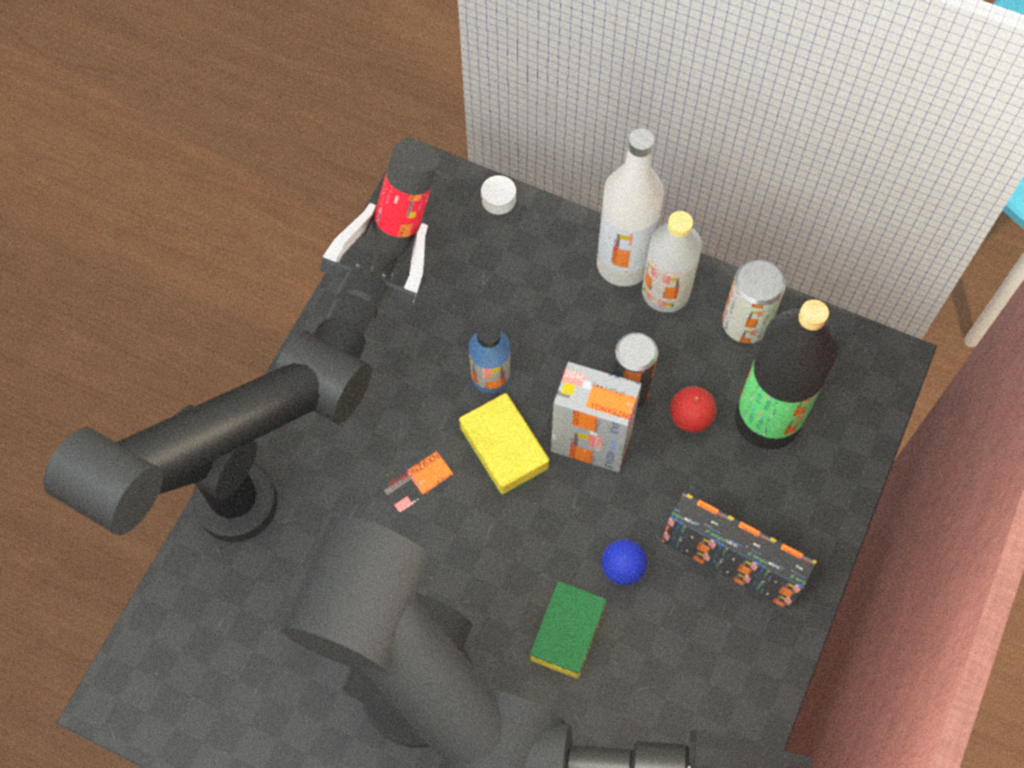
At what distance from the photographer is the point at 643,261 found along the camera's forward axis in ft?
5.923

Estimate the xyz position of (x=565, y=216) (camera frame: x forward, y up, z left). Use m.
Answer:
(1.903, 0.239, -0.076)

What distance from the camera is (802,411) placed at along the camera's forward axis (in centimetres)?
165.0

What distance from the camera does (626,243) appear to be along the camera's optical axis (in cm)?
174.9

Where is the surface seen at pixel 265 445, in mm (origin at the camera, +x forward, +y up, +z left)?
(1763, -81, 326)

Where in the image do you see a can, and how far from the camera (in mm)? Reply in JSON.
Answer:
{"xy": [636, 362], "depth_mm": 1660}

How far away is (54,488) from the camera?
4.377ft

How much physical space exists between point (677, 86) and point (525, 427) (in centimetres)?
56.2

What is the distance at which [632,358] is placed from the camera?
1.663m

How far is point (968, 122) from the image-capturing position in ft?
5.620

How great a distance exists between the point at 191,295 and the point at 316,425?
1190 millimetres

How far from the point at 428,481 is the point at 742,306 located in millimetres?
468

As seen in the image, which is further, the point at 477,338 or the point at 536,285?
the point at 536,285

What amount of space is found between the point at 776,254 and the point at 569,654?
85.7cm

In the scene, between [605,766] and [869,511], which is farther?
[869,511]

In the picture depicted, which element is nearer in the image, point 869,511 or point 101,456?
point 101,456

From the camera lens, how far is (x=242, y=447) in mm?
1531

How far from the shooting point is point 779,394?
5.250ft
